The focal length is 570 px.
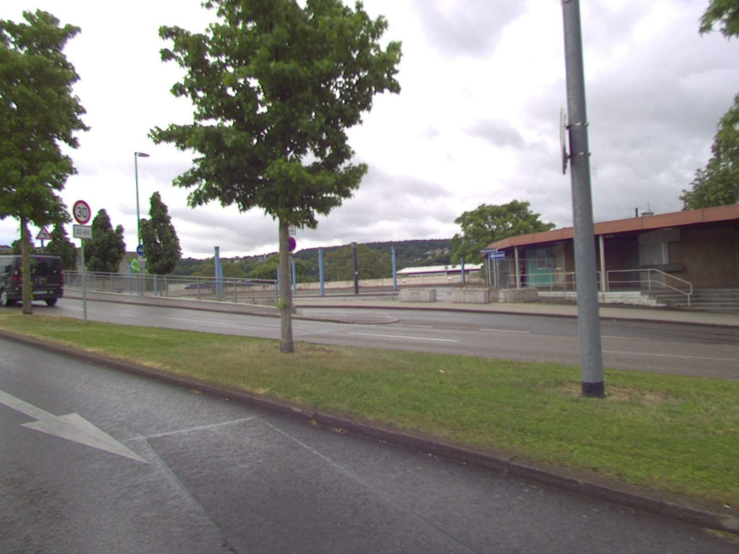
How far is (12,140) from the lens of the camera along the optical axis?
14.0 meters

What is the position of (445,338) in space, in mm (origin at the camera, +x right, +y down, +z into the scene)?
(1921, 1504, 14240)

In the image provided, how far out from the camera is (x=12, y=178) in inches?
543

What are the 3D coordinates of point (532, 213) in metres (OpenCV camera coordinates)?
(18.33, -6.90, 63.11)

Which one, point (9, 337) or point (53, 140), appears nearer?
point (9, 337)

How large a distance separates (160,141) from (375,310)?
18.9 meters

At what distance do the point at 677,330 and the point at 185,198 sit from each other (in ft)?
49.1

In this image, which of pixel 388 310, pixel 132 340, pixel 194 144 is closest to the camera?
pixel 194 144

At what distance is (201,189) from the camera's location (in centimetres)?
911

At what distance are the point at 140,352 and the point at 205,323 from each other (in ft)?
29.4

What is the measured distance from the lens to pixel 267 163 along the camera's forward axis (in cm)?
856

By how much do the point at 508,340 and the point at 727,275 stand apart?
16.2 meters

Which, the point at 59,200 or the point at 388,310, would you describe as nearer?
the point at 59,200

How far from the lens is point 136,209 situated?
3069 centimetres

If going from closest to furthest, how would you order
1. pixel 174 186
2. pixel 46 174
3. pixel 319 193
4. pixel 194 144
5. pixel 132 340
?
pixel 194 144 < pixel 174 186 < pixel 319 193 < pixel 132 340 < pixel 46 174

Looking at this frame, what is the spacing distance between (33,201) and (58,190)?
0.73m

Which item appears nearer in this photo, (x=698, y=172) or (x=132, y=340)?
(x=132, y=340)

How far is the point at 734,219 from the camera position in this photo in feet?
65.8

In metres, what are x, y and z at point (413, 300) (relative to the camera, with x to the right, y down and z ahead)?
(2.21, 1.13, 28.13)

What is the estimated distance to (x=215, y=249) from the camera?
46.1 metres

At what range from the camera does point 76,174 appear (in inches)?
606

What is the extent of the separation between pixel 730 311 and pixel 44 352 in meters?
21.2

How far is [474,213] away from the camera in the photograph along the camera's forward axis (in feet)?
202
